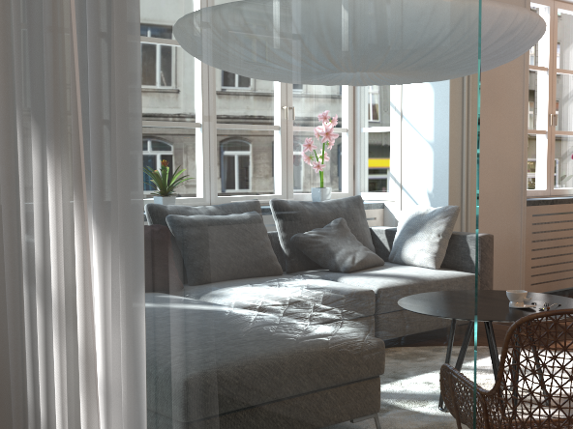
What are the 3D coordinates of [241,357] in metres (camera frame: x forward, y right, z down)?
(2.22, -0.12, 0.37)

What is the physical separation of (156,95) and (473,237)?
118 cm

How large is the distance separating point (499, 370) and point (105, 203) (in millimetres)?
1224

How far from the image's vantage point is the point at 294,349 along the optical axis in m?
2.06

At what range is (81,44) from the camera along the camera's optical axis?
256 cm

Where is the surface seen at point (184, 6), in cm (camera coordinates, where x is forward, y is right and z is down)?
(235, -27, -56)

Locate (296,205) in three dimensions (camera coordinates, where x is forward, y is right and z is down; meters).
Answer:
(2.03, 0.02, -0.02)

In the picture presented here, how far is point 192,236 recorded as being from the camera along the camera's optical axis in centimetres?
237

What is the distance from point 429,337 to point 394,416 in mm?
210

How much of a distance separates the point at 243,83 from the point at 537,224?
5.19 metres

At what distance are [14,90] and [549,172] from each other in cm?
677

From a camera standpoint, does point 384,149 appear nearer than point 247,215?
Yes

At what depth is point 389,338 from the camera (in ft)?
5.96

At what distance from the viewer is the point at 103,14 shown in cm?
248

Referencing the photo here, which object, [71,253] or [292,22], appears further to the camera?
[292,22]

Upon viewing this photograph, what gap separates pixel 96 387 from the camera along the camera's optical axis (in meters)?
1.06

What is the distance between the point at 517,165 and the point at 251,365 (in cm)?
483

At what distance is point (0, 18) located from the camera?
3.33 feet

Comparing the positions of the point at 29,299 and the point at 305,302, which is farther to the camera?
the point at 305,302

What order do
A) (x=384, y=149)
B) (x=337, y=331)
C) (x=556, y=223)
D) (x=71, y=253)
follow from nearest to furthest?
(x=71, y=253), (x=384, y=149), (x=337, y=331), (x=556, y=223)

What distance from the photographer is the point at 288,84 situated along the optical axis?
2.03 meters

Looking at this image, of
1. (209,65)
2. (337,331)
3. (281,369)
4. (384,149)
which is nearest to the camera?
(384,149)

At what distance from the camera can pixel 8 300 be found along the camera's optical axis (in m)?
1.03
